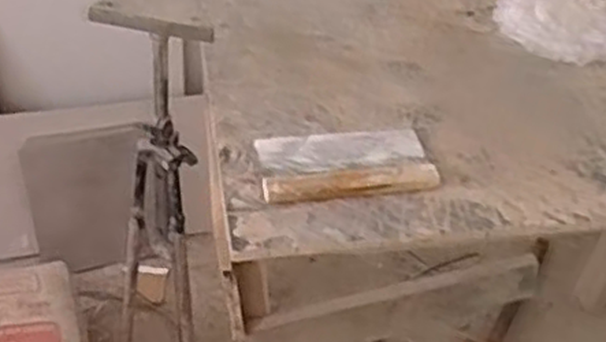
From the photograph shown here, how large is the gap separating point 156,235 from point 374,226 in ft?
1.374

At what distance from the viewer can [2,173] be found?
1.835 meters

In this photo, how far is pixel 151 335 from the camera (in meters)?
1.758

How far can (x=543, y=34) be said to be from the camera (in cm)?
113.7

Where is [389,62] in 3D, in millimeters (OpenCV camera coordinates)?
(116, -146, 1087)

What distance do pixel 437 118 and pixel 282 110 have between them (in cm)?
19.7

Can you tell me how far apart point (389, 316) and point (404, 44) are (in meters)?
0.376

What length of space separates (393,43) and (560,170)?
0.292m

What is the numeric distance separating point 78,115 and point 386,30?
96.5 centimetres

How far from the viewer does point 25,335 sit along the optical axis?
1419 millimetres

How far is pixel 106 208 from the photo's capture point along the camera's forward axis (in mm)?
1831

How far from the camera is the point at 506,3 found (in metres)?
1.188

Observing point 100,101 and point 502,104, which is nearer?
point 502,104

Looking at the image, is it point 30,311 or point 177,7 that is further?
point 30,311

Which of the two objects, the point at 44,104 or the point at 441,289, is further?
the point at 44,104

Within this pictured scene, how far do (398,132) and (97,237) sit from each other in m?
1.053

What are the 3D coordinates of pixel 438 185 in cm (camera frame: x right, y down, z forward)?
(15.6, 1.7, 93.1)

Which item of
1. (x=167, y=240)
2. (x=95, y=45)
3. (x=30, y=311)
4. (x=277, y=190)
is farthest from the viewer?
(x=95, y=45)

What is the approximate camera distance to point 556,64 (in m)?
1.105

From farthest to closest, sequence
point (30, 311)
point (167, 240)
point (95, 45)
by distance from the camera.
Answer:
point (95, 45) > point (30, 311) > point (167, 240)

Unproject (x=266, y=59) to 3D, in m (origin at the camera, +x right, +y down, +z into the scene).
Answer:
(-0.049, -0.148, 1.067)

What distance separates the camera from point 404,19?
1.158 meters

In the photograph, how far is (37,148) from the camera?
1753 millimetres
